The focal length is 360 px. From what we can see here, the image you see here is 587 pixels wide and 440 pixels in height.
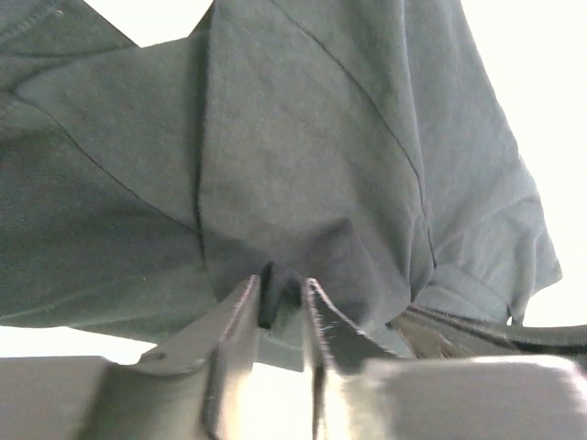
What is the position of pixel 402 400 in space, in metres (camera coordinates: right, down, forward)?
(0.009, 0.016, 0.032)

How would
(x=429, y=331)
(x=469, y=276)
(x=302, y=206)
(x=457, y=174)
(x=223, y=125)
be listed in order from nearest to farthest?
(x=223, y=125) < (x=302, y=206) < (x=429, y=331) < (x=457, y=174) < (x=469, y=276)

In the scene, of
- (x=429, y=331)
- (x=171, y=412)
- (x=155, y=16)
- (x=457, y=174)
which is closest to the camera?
(x=171, y=412)

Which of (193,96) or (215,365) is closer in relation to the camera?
(215,365)

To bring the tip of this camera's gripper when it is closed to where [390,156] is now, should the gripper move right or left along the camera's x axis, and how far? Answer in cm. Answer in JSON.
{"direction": "right", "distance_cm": 5.9}

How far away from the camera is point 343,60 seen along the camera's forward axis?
0.553 feet

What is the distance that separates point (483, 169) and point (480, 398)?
0.289 metres

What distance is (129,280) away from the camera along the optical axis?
145 mm

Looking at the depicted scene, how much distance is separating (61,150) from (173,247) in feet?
0.182

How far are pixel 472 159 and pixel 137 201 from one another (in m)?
0.236

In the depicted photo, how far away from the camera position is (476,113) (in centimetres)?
24.9

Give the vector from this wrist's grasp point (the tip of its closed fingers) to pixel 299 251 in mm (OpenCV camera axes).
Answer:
(8, -9, 46)

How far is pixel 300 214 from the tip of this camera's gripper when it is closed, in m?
0.048

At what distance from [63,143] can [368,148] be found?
14.0 cm

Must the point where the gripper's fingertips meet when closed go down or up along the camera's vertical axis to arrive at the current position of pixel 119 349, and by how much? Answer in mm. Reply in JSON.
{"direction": "down", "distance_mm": 35}

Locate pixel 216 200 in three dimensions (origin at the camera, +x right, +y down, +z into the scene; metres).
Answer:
(-0.036, -0.010, 0.158)

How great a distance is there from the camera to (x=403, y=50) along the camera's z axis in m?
0.178

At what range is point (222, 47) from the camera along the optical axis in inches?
5.43

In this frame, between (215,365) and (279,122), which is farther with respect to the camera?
(279,122)

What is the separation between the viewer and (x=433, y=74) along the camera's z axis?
0.209 metres

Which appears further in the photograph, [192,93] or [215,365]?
[192,93]

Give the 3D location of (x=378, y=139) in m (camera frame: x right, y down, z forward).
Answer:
(0.043, -0.045, 0.195)

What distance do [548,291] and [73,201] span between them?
27.79 inches

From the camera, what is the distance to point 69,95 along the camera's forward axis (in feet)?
0.378

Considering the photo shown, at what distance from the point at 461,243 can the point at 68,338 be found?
311mm

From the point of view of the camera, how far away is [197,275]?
6.48 inches

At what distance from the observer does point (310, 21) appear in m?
0.154
